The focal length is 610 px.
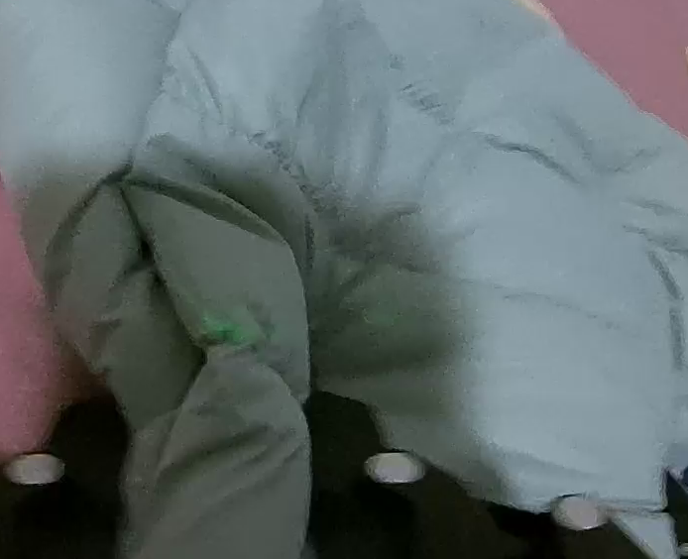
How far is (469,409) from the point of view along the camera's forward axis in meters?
0.15

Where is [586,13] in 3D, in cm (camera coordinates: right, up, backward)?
(15.8, 15.7, -33.7)

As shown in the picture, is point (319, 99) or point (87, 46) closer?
point (87, 46)

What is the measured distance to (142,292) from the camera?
0.345ft

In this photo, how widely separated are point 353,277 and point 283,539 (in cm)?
8.5

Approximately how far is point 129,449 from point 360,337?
2.90 inches

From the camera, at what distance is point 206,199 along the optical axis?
0.11 meters

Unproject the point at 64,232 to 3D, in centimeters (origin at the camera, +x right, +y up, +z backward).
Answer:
(-5.4, 0.9, -11.0)

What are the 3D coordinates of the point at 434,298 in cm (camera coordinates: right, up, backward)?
(2.4, -0.5, -16.1)

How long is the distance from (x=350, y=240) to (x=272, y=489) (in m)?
0.09

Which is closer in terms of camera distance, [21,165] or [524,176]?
[21,165]

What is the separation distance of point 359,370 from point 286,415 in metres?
0.06

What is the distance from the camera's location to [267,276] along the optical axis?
0.360 ft

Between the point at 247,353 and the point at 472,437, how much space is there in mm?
81

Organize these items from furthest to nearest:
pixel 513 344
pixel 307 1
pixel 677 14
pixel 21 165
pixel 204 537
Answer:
pixel 677 14 > pixel 513 344 > pixel 307 1 > pixel 21 165 > pixel 204 537

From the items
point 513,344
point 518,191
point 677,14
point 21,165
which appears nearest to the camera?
point 21,165

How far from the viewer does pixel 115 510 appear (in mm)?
76

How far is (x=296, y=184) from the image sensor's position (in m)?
0.14

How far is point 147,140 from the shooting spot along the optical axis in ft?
0.38

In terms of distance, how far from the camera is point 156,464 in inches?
3.24

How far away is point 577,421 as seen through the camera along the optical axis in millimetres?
174

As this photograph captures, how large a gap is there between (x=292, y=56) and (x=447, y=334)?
80mm
